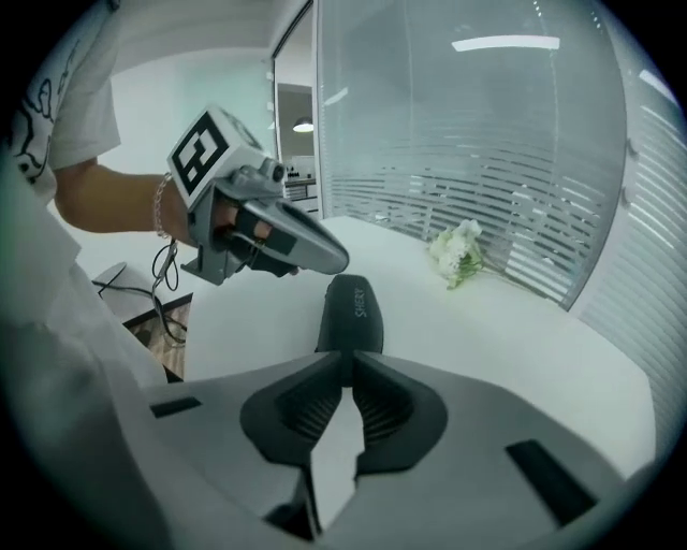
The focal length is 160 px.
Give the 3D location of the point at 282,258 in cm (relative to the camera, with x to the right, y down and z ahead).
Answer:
(-5.3, -1.3, 13.4)

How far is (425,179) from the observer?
406mm

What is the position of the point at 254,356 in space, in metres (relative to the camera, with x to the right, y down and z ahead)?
(-0.118, 0.108, 0.184)

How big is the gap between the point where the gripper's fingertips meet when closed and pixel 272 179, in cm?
16.9

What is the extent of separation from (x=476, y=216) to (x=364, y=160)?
1.498ft

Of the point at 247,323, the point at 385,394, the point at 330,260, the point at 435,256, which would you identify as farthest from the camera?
the point at 435,256

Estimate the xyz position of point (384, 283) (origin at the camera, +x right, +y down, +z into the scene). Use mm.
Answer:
(75, 17, 299)

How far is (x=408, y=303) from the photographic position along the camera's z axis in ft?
0.82

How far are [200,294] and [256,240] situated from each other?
0.28 m

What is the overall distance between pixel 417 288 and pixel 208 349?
353 mm

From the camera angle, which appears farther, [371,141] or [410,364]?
[371,141]

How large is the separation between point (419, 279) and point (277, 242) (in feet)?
0.87

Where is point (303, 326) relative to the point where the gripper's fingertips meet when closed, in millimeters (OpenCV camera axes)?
(-53, 22, 117)

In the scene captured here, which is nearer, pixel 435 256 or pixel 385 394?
pixel 385 394

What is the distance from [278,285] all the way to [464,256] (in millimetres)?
346

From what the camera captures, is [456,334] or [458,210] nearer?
[456,334]

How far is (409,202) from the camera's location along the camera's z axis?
47.5 centimetres

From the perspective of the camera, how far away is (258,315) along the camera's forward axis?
0.24 meters

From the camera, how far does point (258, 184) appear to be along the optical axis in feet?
0.42

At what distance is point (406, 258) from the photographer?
375 millimetres

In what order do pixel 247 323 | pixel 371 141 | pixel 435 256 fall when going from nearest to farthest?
pixel 247 323 → pixel 435 256 → pixel 371 141

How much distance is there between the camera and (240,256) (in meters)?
0.14

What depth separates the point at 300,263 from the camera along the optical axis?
0.14 m

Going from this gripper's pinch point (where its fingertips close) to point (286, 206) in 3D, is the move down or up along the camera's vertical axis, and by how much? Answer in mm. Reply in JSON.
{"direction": "up", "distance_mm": 123}

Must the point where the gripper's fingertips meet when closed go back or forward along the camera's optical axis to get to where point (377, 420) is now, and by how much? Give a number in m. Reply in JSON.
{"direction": "back", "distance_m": 0.029}

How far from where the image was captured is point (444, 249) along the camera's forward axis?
0.28 m

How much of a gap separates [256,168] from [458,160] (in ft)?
1.50
